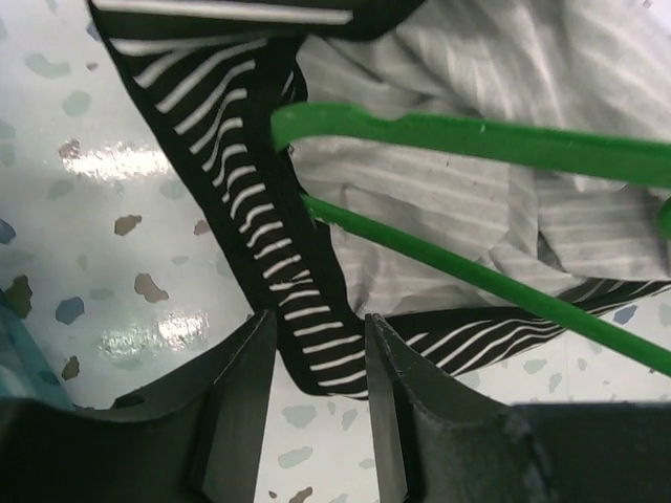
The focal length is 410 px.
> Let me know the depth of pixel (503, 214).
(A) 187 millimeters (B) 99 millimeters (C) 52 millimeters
A
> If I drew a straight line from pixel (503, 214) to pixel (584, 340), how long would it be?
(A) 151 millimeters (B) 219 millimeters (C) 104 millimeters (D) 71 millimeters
A
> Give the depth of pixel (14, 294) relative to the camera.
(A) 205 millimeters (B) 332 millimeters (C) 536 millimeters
A
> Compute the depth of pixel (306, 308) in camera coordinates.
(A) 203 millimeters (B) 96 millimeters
A
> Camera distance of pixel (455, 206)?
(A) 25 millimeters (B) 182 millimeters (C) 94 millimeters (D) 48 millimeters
B
